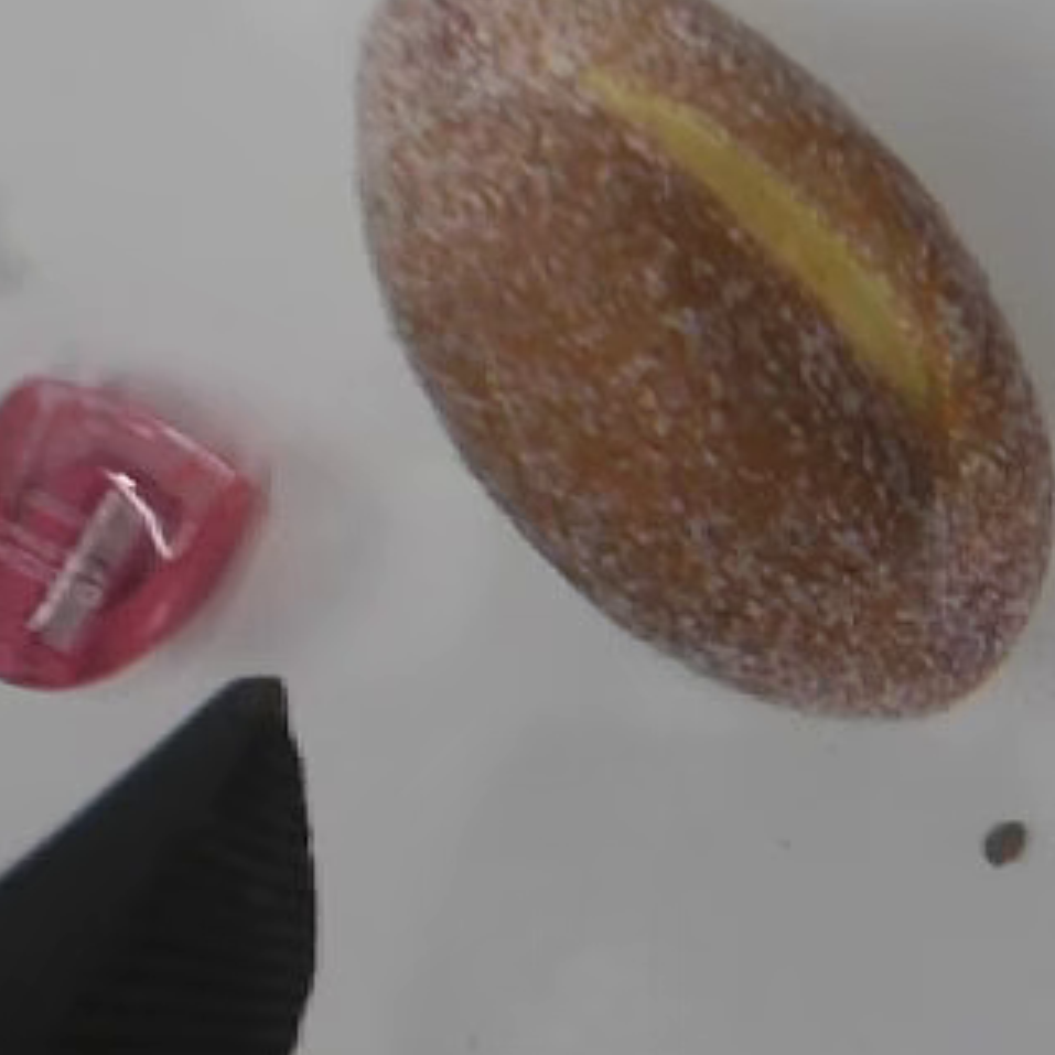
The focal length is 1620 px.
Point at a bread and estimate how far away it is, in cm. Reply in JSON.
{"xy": [696, 325], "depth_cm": 17.2}
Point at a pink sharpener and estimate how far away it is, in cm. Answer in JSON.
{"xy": [84, 534], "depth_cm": 22.4}
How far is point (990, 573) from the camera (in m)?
0.196
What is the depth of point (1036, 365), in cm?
23.3
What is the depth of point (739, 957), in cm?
24.4
